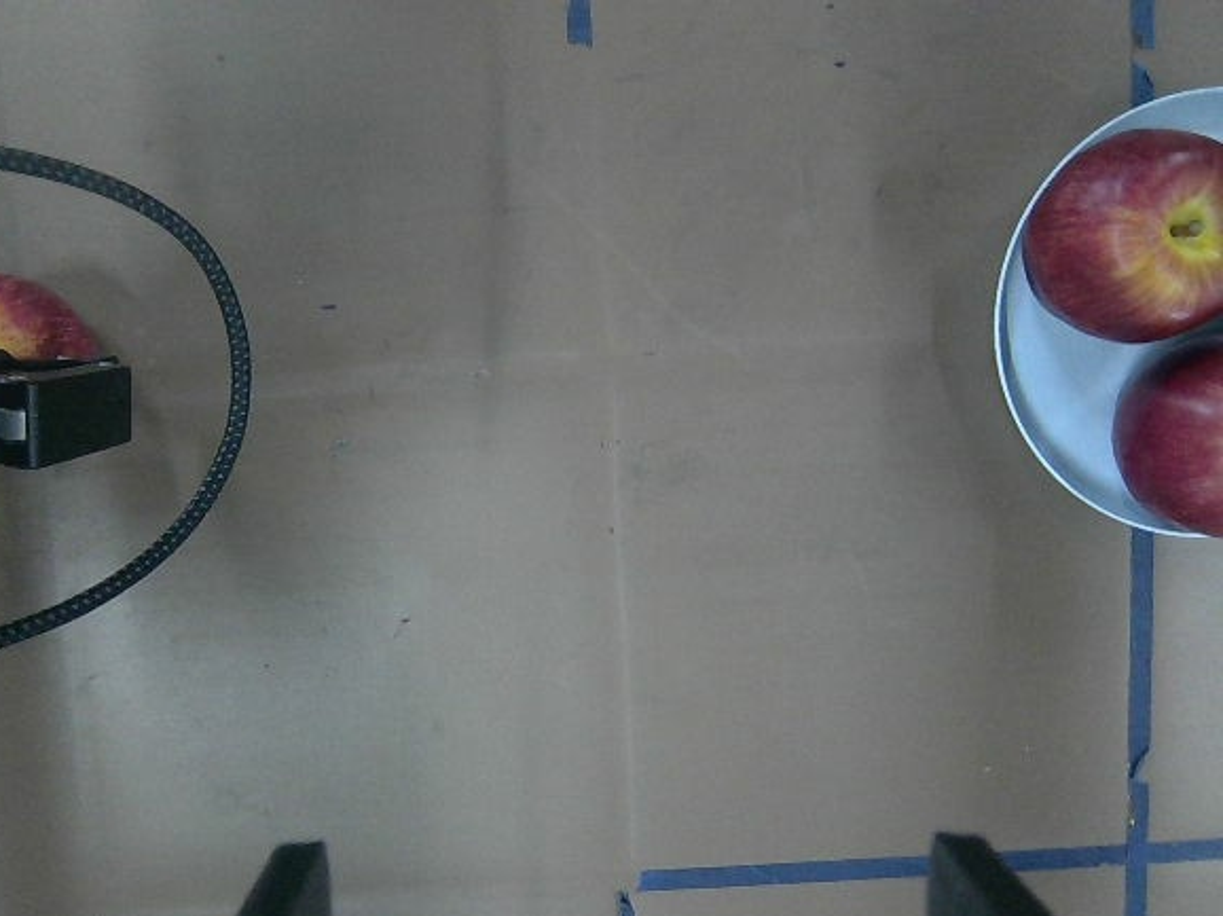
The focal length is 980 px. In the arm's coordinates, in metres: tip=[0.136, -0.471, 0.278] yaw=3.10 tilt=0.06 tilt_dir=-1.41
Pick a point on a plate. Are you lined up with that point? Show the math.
Plate: at (1065, 375)
Going straight down, the gripper lands at: (587, 606)
Offset right in the picture ≈ 0.203 m
Offset up in the picture ≈ 0.098 m
Picture right, in the arm's axes = (cos(yaw), sin(yaw)) = (cos(3.10), sin(3.10)) = (-0.999, 0.042)
Picture up, in the arm's axes = (-sin(yaw), cos(yaw)) = (-0.042, -0.999)
Move = offset right * picture right + offset up * picture up = 0.203 * (-0.999, 0.042) + 0.098 * (-0.042, -0.999) = (-0.207, -0.089) m
New position = tip + move = (0.136, -0.471) + (-0.207, -0.089) = (-0.071, -0.560) m
Length of the move = sqrt((-0.207)^2 + (-0.089)^2) = 0.225 m
Lined up (within 0.02 m)? 0.225 >= 0.02, so no
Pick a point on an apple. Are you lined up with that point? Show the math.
Apple: at (1122, 244)
Going straight down, the gripper lands at: (587, 606)
Offset right in the picture ≈ 0.191 m
Offset up in the picture ≈ 0.139 m
Picture right, in the arm's axes = (cos(yaw), sin(yaw)) = (cos(3.10), sin(3.10)) = (-0.999, 0.042)
Picture up, in the arm's axes = (-sin(yaw), cos(yaw)) = (-0.042, -0.999)
Move = offset right * picture right + offset up * picture up = 0.191 * (-0.999, 0.042) + 0.139 * (-0.042, -0.999) = (-0.197, -0.131) m
New position = tip + move = (0.136, -0.471) + (-0.197, -0.131) = (-0.061, -0.602) m
Length of the move = sqrt((-0.197)^2 + (-0.131)^2) = 0.237 m
Lined up (within 0.02 m)? 0.237 >= 0.02, so no
